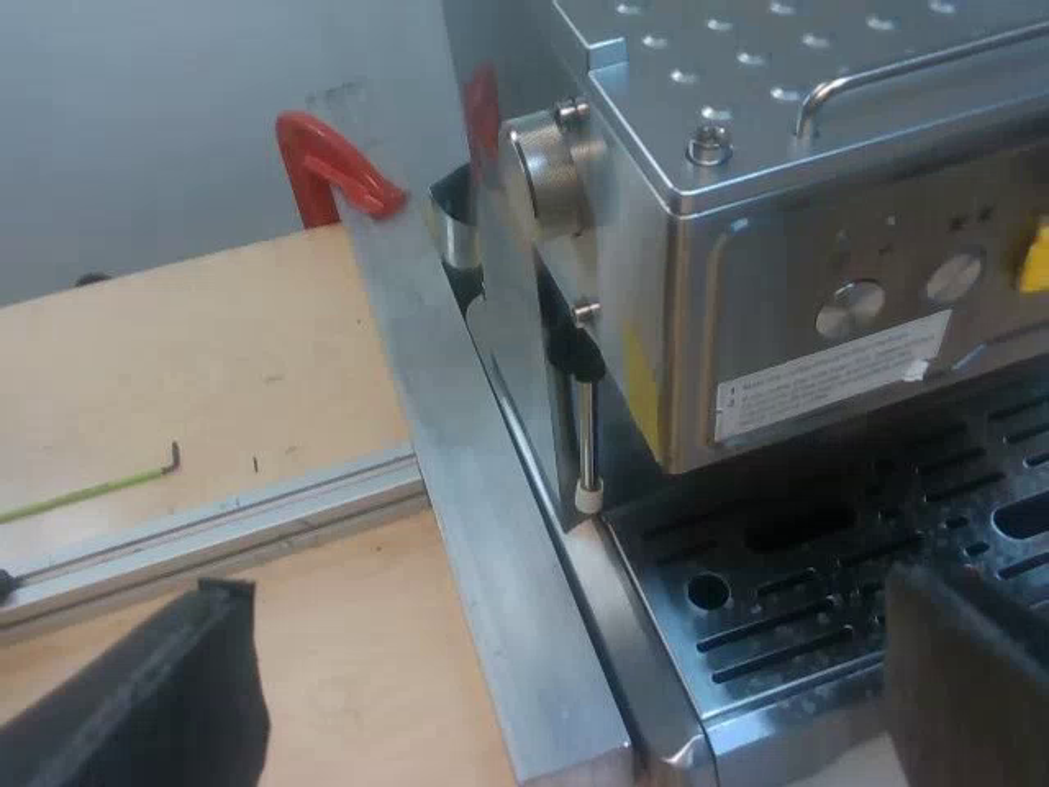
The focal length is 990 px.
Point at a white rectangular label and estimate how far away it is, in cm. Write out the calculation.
Position in the image: (828, 377)
Endpoints: (715, 411), (941, 342)
Apparent span = √((941 - 715)² + (411 - 342)²) = 236 px
True span ≈ 6.8 cm
Depth = focal length × true span / apparent span = 990 × 6.8 / 236 = 28.5 cm
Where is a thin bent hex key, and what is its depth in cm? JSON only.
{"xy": [99, 487], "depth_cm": 58.4}
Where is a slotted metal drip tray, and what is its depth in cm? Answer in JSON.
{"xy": [820, 574], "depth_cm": 45.4}
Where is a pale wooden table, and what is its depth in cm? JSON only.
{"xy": [164, 377], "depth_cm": 63.7}
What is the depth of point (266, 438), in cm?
59.9
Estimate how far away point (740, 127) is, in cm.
22.4
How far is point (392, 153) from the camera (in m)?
0.691
